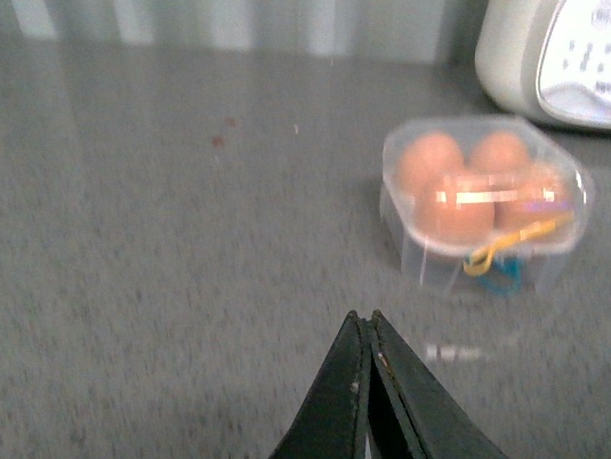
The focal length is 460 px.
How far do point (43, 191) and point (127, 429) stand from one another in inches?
8.63

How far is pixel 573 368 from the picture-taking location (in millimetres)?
210

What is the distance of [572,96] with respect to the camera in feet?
1.39

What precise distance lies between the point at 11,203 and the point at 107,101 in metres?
0.21

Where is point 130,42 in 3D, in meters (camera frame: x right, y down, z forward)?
(-0.275, -0.294, 0.721)

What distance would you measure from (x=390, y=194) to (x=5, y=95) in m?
0.45

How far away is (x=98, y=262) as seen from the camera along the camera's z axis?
26.3 centimetres

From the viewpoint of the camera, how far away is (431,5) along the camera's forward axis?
0.65 meters

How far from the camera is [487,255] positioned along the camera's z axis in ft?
0.75

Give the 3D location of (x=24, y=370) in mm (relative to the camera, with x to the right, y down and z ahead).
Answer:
(-122, 61, 198)

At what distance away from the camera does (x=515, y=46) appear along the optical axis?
1.445 feet

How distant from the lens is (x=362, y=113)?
0.49 meters

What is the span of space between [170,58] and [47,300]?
1.703ft

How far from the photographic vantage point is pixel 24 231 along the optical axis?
11.26 inches

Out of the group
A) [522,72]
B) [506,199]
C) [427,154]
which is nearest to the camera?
[506,199]

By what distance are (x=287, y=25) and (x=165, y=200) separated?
1.528 feet

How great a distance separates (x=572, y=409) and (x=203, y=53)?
67.3 cm

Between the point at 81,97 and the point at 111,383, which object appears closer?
the point at 111,383

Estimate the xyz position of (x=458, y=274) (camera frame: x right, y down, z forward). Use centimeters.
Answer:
(8.2, 2.4, 24.2)

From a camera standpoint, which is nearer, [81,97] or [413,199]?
[413,199]

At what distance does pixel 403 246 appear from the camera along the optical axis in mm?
256

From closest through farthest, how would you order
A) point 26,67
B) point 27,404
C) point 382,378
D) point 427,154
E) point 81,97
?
point 382,378
point 27,404
point 427,154
point 81,97
point 26,67

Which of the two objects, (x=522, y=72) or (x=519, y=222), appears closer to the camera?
(x=519, y=222)
